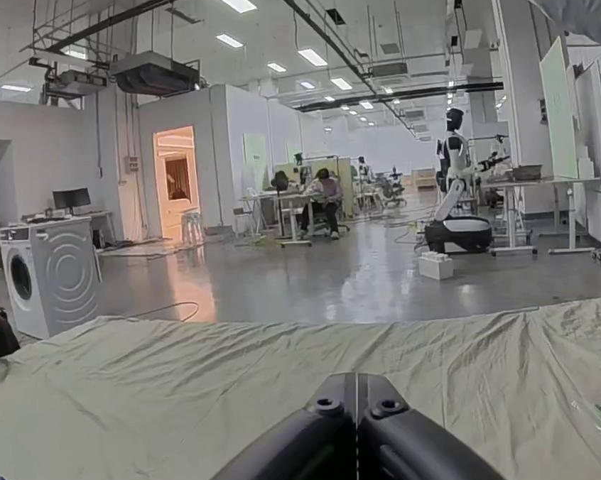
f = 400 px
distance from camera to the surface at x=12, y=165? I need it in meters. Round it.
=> 6.1 m
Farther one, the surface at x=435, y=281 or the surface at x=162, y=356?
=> the surface at x=435, y=281
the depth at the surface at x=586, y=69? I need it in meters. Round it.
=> 2.9 m
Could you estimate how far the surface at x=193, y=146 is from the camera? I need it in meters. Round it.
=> 7.7 m
